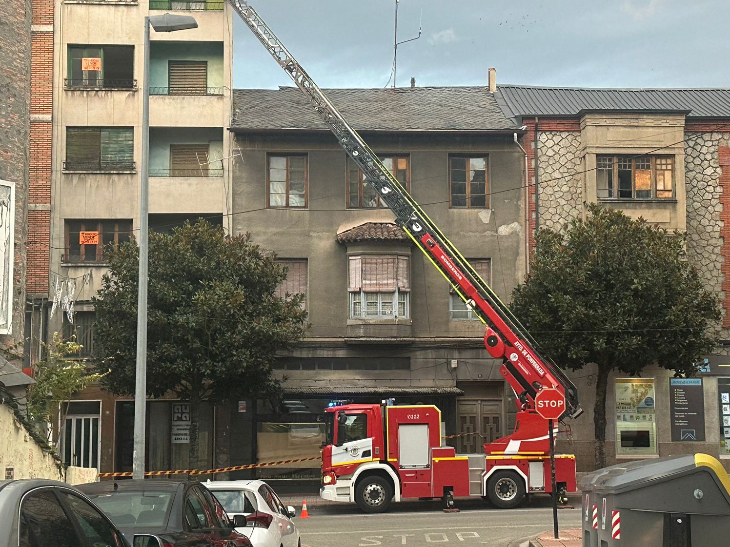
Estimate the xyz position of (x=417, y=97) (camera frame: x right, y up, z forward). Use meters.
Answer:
(1.98, 6.63, 40.75)

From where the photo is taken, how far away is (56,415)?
27144 mm

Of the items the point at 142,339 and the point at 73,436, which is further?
the point at 73,436

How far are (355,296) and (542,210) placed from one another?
7.02 m

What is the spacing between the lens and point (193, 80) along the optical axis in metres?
37.5

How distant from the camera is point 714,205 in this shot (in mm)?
36600

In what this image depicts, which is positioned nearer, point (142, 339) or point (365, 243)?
point (142, 339)

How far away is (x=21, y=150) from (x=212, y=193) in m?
12.4

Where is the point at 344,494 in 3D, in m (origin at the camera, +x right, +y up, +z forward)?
(-0.51, -5.44, 26.96)

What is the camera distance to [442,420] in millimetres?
35524

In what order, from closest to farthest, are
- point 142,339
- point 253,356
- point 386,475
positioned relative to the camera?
point 142,339 → point 386,475 → point 253,356

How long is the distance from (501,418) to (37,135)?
18148 millimetres

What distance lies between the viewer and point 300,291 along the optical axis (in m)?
36.1

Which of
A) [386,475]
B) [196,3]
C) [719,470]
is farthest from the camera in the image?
[196,3]

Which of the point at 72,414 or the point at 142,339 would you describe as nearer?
the point at 142,339

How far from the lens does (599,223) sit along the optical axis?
32967 mm

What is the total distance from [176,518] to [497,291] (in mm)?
28034

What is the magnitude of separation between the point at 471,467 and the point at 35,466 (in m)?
12.1

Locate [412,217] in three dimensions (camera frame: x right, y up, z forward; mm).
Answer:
(1280, 1519, 29467)

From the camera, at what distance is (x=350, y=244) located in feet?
117

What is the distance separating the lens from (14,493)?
17.8ft

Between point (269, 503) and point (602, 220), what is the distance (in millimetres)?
21080

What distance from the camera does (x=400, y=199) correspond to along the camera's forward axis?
2989 cm
